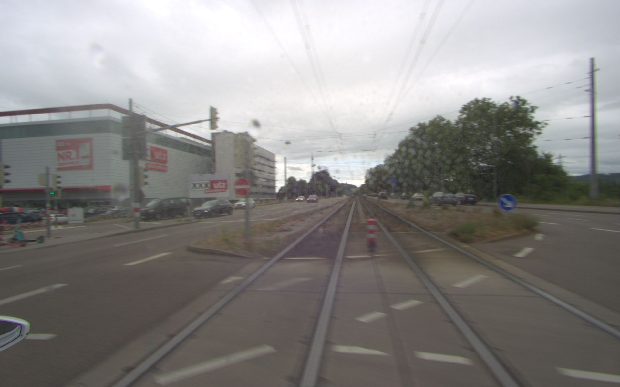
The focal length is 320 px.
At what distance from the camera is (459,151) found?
150 ft

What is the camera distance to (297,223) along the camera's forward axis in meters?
17.5

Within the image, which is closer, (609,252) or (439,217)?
(609,252)

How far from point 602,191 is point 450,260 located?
118 feet

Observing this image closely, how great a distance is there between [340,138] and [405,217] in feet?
41.3

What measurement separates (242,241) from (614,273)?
327 inches

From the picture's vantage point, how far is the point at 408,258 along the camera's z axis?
23.9 ft

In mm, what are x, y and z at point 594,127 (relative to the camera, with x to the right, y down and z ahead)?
(24540, -5957, 27339)

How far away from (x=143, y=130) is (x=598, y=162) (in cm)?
3551

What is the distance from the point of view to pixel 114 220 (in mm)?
30268

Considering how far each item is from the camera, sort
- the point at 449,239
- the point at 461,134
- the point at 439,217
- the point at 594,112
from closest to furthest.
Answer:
the point at 449,239, the point at 439,217, the point at 594,112, the point at 461,134

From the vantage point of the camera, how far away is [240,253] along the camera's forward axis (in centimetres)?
796

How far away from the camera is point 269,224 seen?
47.4 ft

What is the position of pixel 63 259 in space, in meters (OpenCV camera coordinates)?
(-6.83, 1.60, 8.78)

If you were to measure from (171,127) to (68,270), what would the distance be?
11.6 meters

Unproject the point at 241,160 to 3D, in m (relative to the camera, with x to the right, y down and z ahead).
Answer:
(-2.35, -1.28, 10.77)

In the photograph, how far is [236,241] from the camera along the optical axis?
9510 millimetres

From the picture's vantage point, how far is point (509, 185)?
129 feet

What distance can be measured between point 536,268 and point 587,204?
2860 cm

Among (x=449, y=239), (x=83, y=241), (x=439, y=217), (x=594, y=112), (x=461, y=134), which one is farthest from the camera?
(x=461, y=134)

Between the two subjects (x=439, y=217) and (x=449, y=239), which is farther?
(x=439, y=217)

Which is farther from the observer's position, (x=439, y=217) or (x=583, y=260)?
(x=439, y=217)

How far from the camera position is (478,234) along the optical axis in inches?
379
